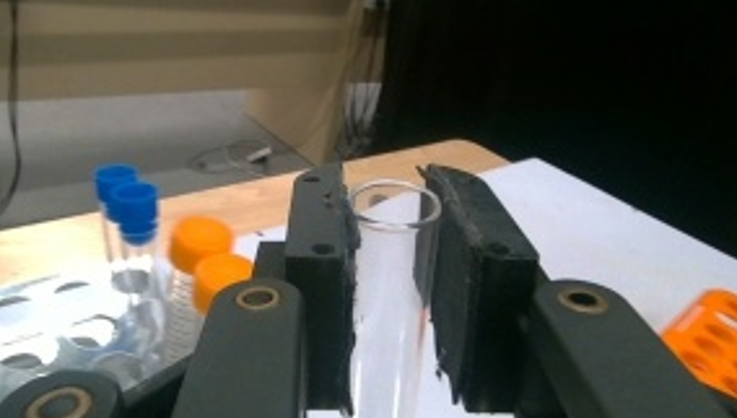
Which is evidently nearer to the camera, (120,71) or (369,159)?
(369,159)

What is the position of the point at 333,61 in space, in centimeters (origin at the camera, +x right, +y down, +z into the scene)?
(-12.2, -50.5, 191.7)

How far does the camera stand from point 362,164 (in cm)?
61.9

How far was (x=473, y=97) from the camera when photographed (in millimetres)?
1540

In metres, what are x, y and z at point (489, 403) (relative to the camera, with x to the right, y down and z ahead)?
(0.018, 0.030, 0.087)

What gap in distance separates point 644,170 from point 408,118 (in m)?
0.632

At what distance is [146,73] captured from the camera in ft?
4.969

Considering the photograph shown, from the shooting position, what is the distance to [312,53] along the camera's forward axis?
6.074 feet

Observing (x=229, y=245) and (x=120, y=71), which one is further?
(x=120, y=71)

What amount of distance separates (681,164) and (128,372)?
1.206m

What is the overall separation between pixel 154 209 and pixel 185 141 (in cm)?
198.4

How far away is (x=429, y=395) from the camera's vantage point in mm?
321

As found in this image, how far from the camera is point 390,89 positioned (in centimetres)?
158.2

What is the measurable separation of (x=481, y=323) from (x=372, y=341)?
0.071ft

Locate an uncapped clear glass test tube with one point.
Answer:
[387,294]

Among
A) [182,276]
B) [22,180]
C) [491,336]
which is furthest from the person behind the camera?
[22,180]

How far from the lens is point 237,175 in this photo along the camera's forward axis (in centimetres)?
191.7

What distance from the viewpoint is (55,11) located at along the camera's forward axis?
1.281 m
